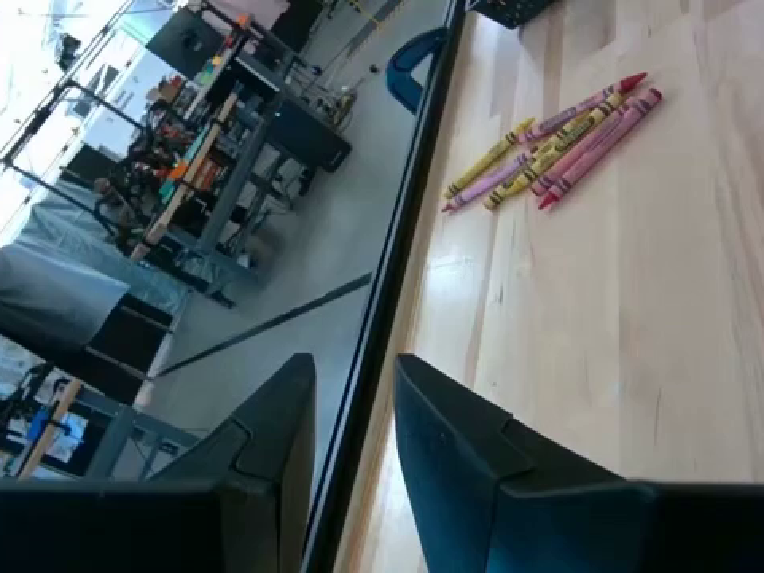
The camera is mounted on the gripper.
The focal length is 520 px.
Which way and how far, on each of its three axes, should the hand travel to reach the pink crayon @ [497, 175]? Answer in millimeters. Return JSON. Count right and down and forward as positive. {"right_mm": 134, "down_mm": -2, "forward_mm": 315}
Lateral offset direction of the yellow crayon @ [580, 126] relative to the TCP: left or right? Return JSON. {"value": "right"}
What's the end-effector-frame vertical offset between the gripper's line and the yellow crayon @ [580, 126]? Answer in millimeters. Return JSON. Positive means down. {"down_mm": -42}
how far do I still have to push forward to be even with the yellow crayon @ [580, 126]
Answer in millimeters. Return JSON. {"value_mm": 267}
